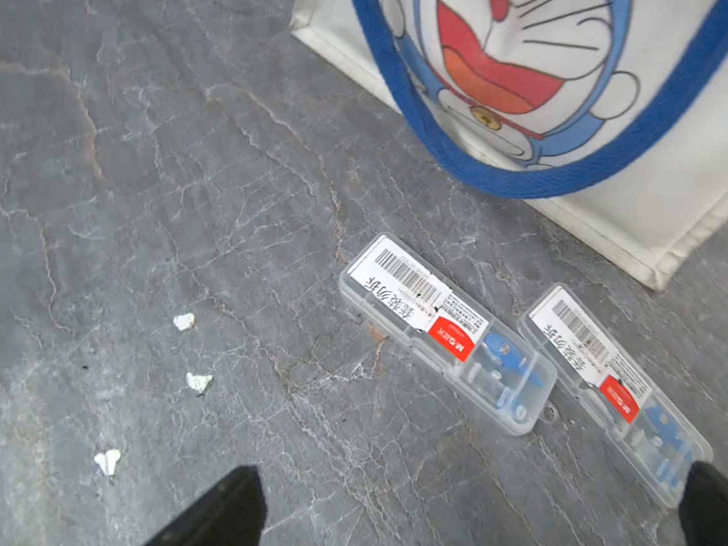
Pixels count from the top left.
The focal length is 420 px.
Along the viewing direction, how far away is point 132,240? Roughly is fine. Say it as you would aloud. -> Two hundred fifty millimetres
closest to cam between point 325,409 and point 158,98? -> Point 325,409
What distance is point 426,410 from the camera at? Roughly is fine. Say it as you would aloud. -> Two hundred twenty millimetres
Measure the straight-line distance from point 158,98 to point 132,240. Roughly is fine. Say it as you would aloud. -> Ninety-two millimetres
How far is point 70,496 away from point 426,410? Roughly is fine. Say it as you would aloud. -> One hundred forty-eight millimetres
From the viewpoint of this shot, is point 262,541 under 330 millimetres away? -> Yes
